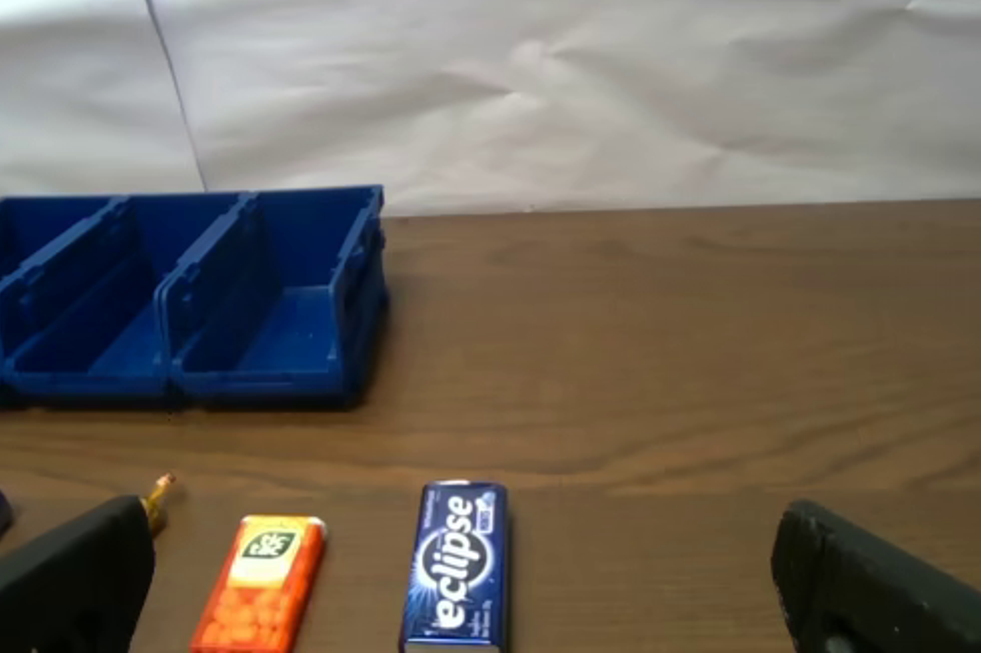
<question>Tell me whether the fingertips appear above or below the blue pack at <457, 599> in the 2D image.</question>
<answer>above</answer>
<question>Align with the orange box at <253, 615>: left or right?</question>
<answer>left</answer>
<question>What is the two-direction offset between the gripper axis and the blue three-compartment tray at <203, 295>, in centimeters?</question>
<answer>16.2 to the left, 10.8 down</answer>
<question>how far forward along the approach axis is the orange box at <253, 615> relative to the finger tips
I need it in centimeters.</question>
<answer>9.0</answer>
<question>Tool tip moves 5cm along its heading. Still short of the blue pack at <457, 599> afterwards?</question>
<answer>yes</answer>
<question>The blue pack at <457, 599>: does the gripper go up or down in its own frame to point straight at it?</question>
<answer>down</answer>
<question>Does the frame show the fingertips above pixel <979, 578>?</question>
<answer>yes</answer>
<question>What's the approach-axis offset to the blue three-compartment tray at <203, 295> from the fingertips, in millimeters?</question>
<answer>265</answer>
